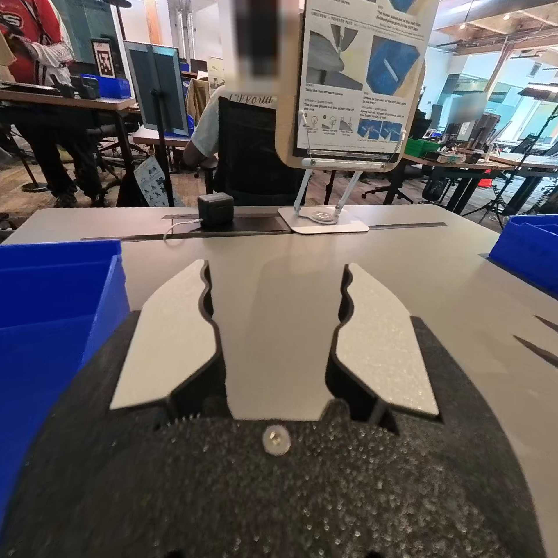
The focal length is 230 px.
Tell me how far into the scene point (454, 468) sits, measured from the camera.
49 millimetres
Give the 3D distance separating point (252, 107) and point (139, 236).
796 millimetres
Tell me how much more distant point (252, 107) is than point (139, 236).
476 millimetres
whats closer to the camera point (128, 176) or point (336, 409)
point (336, 409)
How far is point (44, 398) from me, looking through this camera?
222 millimetres
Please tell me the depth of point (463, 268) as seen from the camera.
527 millimetres
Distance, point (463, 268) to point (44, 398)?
721 millimetres
